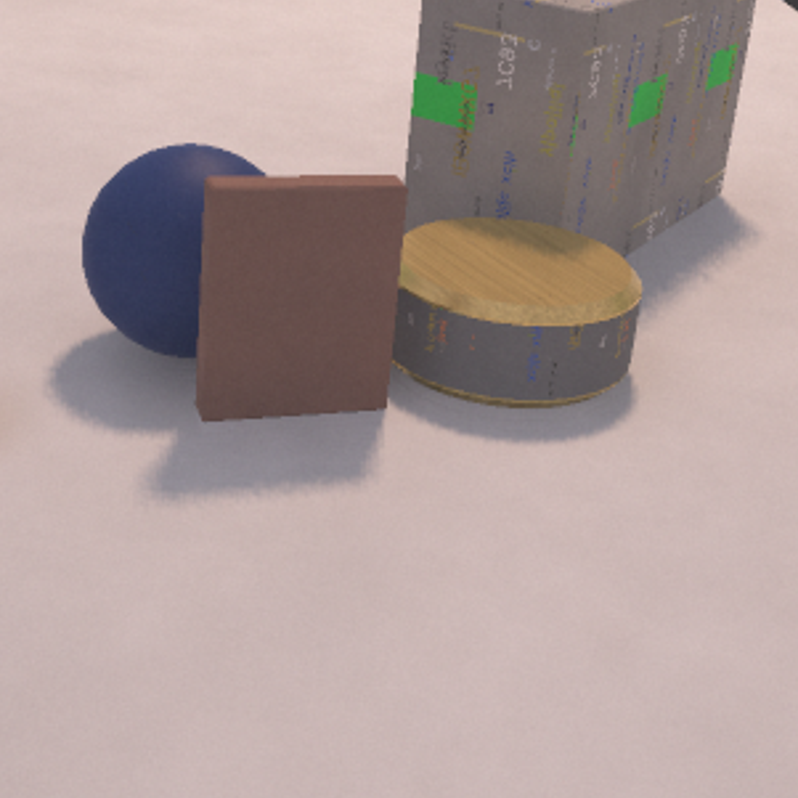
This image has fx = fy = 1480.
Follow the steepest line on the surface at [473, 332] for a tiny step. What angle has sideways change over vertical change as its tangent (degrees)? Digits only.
0
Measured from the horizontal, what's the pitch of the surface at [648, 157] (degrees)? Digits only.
90
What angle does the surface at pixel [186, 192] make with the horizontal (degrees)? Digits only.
37
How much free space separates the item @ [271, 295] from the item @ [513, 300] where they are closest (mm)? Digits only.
13
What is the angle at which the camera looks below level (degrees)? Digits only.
27
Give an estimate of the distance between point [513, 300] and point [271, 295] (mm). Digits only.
75
